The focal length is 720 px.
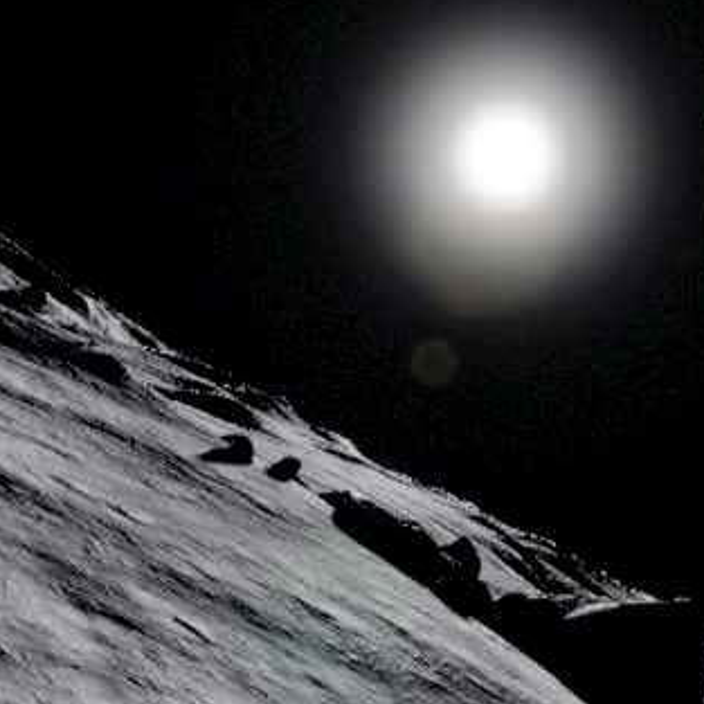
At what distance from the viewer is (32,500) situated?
50.4ft

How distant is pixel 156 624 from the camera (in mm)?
11566

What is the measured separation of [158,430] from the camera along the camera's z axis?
3640 cm

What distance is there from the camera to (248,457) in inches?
1586

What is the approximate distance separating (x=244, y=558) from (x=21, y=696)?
11.7 metres

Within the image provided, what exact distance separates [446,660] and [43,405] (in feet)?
60.9

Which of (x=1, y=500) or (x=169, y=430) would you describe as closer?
(x=1, y=500)

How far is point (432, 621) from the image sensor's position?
75.6 feet

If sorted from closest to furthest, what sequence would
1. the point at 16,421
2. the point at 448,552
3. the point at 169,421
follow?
the point at 16,421 < the point at 169,421 < the point at 448,552

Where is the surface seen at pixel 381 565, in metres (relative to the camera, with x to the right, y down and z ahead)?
(1.30, 9.07, 29.20)

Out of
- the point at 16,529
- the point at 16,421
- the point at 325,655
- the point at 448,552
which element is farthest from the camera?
the point at 448,552

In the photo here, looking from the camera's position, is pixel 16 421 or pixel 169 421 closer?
pixel 16 421

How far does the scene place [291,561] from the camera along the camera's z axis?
71.3 ft

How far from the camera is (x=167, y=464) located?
28.7 metres

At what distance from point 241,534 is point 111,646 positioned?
40.9ft

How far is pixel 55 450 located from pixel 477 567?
46.5 metres

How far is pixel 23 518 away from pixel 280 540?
1140cm

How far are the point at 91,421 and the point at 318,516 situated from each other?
1113 cm

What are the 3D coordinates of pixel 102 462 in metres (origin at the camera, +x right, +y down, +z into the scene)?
(-7.80, 3.68, 23.31)

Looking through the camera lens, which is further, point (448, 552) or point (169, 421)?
point (448, 552)

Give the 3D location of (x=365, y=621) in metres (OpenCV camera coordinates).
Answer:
(0.41, 7.34, 18.67)

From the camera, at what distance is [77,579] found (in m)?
12.0

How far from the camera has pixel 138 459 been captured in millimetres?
26701
